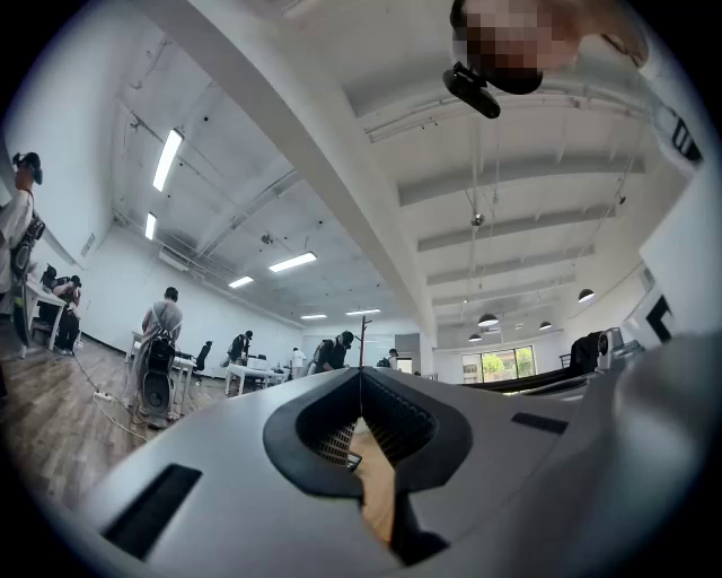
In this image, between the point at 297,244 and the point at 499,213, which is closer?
the point at 499,213

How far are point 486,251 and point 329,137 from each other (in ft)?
14.43

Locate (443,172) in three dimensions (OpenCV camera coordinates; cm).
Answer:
(131.3, -179.8, 223.7)

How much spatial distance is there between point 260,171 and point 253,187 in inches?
14.99

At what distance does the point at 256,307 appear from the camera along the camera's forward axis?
5675 millimetres

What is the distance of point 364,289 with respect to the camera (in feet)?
19.40

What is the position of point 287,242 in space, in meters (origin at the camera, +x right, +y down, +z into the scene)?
(-1.786, -1.067, 3.884)

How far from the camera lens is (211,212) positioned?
2.72m

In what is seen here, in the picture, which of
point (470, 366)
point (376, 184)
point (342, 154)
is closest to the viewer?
point (342, 154)

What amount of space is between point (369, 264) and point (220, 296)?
4989 mm

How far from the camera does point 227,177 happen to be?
6.876 feet

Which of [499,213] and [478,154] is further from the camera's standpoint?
[499,213]

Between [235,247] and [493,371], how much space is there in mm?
9183

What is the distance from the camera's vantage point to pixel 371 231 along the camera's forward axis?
141.1 centimetres

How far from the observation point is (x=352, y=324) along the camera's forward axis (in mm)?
6637

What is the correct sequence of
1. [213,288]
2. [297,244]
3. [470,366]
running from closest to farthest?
[297,244] < [213,288] < [470,366]

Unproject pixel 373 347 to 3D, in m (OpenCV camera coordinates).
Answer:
(0.503, 2.312, 6.197)

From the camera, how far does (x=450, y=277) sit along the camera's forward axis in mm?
4707

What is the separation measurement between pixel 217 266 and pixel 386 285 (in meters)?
5.56

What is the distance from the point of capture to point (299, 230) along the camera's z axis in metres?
3.55

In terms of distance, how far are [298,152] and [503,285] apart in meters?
6.55

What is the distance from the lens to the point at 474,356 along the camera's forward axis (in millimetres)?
5336

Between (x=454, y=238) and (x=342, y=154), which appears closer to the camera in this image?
(x=342, y=154)
